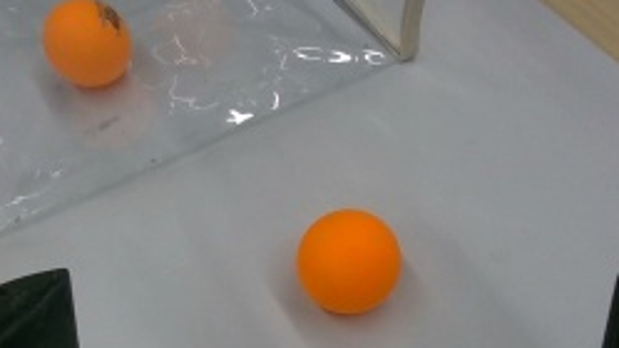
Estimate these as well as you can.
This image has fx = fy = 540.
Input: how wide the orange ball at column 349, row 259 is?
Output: Probably around 3.7 centimeters.
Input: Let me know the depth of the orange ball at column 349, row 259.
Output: Roughly 19.2 centimeters from the viewpoint.
